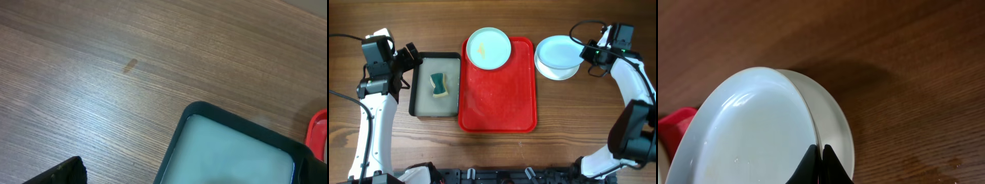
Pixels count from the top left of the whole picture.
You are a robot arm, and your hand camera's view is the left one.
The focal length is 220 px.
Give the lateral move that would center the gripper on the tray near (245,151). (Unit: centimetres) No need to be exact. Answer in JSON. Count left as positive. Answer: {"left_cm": -8}
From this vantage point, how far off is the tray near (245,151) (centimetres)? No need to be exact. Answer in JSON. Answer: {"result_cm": 31}
